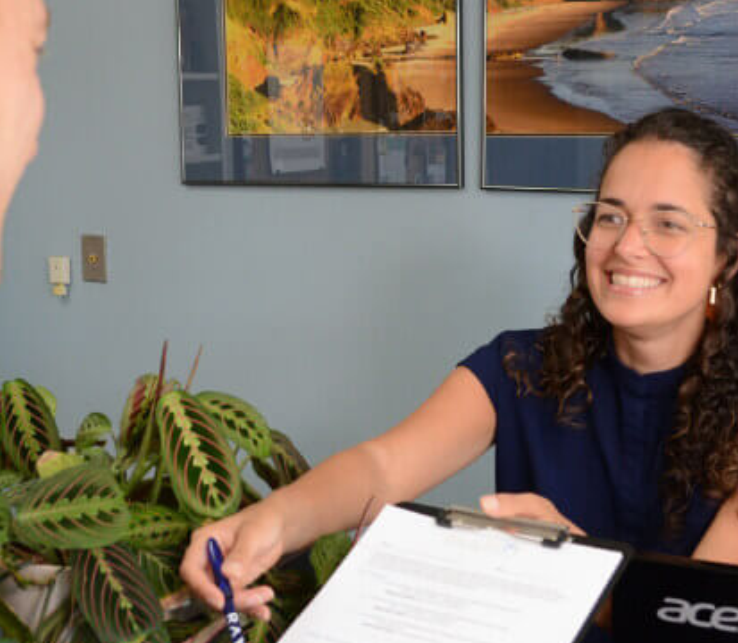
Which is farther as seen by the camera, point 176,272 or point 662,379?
point 176,272

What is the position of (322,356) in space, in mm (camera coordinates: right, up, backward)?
(-125, -93, -3021)

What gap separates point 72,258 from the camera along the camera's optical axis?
3.39 metres

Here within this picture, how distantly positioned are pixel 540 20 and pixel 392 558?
1880 millimetres

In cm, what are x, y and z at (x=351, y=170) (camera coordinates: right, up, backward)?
(-5, 39, -292)

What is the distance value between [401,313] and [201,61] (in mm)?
913

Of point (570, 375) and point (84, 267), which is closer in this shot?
point (570, 375)

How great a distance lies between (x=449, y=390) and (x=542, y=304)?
32.3 inches

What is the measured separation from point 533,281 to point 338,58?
0.77 meters

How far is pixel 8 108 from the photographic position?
0.62 meters

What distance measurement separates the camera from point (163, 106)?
319 centimetres

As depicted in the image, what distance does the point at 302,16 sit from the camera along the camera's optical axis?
2.94m

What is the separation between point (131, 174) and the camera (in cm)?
326

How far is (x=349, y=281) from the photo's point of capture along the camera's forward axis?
117 inches

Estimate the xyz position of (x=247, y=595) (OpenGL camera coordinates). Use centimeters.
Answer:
(-12, -26, -108)

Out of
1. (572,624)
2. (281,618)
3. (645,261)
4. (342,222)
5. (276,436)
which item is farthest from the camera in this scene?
(342,222)

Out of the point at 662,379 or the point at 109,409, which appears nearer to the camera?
the point at 662,379

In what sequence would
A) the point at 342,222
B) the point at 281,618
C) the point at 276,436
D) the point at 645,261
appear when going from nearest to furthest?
the point at 281,618, the point at 276,436, the point at 645,261, the point at 342,222

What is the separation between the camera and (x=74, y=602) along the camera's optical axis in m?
1.08

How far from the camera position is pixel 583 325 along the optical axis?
1.88 meters

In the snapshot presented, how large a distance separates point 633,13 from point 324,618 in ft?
6.26

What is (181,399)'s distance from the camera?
1.23 metres

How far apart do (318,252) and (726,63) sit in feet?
3.62
